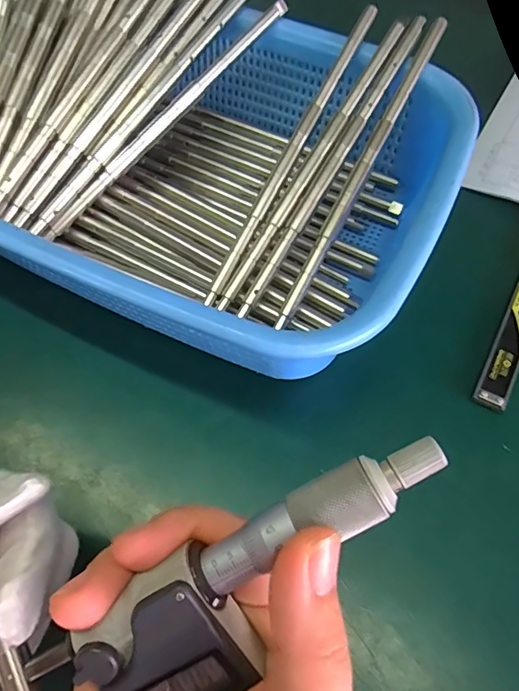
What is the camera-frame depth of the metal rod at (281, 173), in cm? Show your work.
Edges: (373, 5), (207, 306)
Real size across the line of sight ≈ 18.6 cm
Size in pixels = √((373 − 207)² + (306 − 5)²) = 344 px
Focal length ≈ 500 px
Distance from the camera = focal length × real size ÷ size in pixels = 500 × 18.6 ÷ 344 = 27.0 cm
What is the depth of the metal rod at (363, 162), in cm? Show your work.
Edges: (443, 17), (277, 329)
Real size across the line of sight ≈ 18.5 cm
Size in pixels = √((443 − 277)² + (329 − 17)²) = 353 px
Distance from the camera = focal length × real size ÷ size in pixels = 500 × 18.5 ÷ 353 = 26.2 cm
